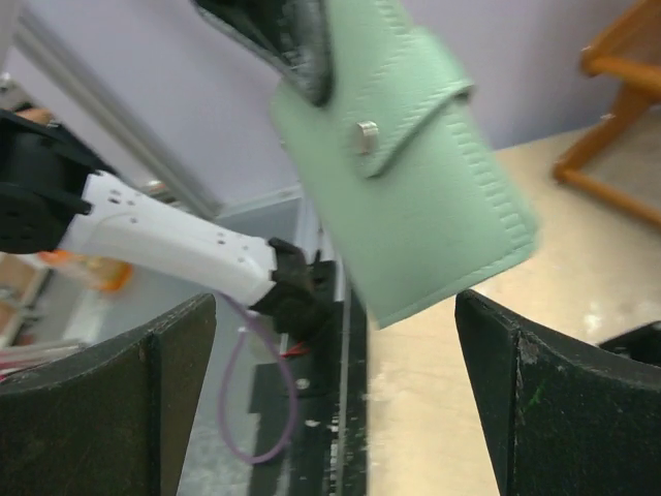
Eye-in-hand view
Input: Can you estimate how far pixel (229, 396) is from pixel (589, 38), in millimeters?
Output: 669mm
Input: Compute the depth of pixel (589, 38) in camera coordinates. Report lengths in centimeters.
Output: 51.0cm
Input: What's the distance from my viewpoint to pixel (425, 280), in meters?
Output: 0.124m
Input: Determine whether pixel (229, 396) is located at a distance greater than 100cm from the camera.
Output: no
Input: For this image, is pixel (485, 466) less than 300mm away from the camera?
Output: no
